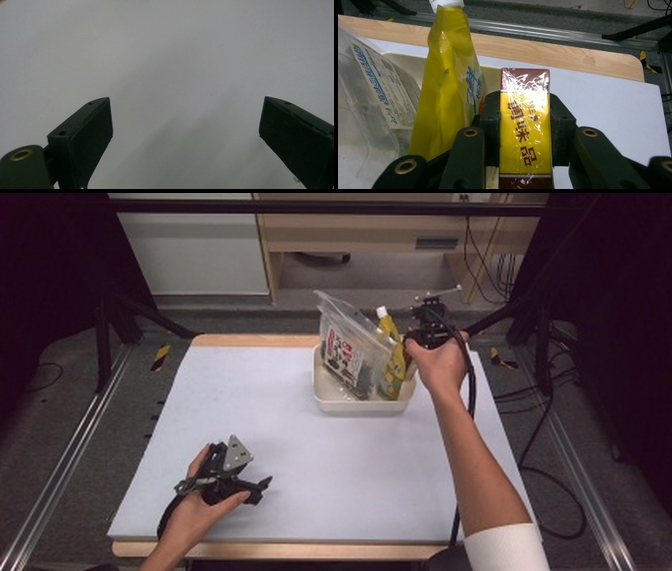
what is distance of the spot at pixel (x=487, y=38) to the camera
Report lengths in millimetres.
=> 381 mm
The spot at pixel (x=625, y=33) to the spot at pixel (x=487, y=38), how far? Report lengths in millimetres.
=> 1014 mm
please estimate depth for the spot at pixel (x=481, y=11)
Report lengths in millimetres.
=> 1247 mm
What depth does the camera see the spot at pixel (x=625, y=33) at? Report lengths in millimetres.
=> 1013 mm
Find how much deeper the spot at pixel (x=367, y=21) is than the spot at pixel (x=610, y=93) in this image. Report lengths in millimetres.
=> 123 mm
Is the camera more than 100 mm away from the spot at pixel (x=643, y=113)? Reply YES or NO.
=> YES
